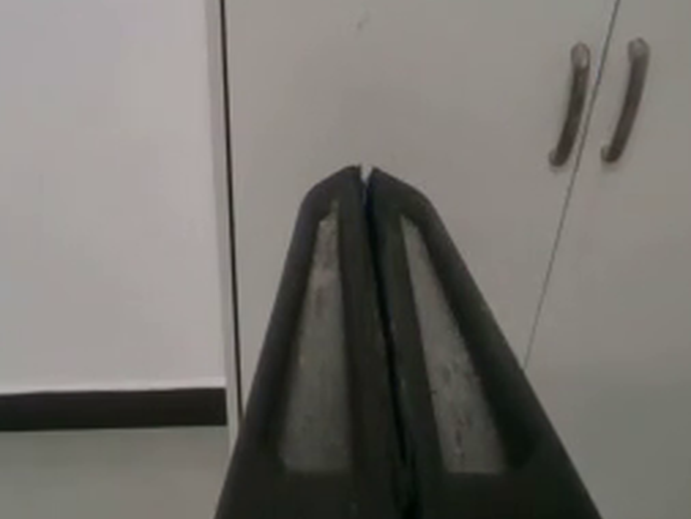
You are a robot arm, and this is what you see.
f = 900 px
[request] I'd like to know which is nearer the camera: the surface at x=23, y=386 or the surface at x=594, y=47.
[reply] the surface at x=594, y=47
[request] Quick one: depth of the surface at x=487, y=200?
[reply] 59.9 cm
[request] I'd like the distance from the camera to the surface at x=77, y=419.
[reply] 108.1 cm
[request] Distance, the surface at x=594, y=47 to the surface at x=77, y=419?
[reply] 79.2 cm
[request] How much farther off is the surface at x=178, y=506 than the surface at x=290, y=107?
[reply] 50.9 cm
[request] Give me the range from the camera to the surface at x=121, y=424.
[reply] 109.3 cm
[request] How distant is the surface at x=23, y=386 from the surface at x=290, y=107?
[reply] 67.1 cm
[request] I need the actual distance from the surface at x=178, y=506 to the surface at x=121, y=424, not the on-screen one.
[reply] 13.0 cm
